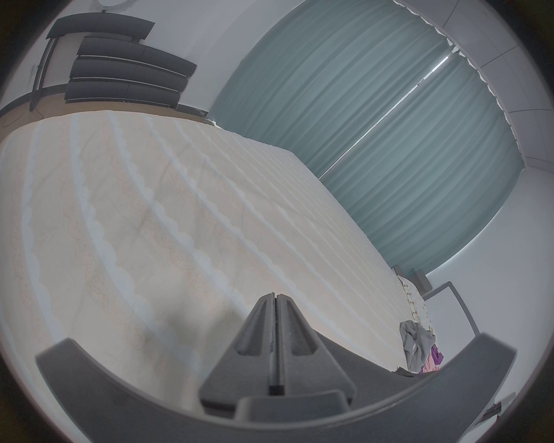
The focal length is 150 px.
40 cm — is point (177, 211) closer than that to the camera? yes
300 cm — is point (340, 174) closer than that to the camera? yes
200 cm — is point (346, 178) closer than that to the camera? yes
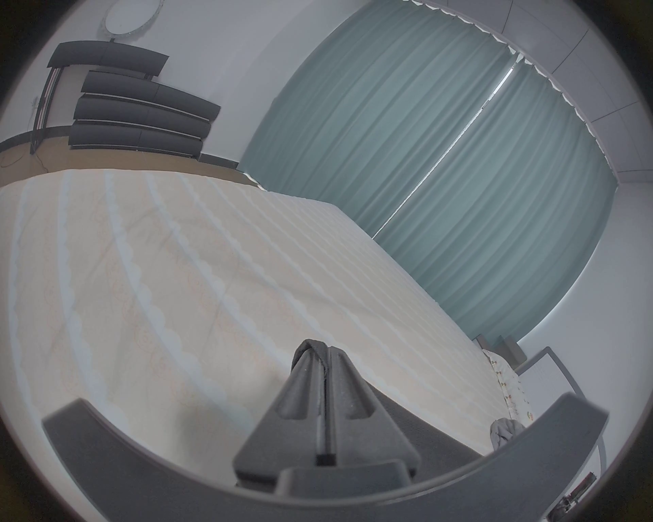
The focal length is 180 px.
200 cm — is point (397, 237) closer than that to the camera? yes
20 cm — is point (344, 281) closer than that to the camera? no
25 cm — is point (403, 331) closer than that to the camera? no
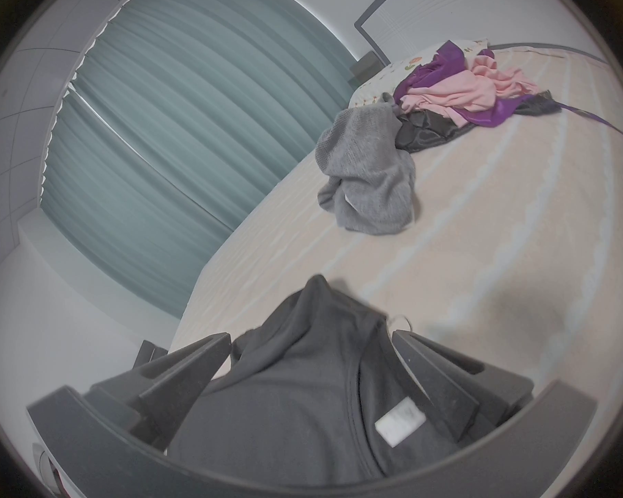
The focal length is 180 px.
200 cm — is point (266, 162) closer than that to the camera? yes
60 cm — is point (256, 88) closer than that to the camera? no
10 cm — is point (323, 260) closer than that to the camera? no
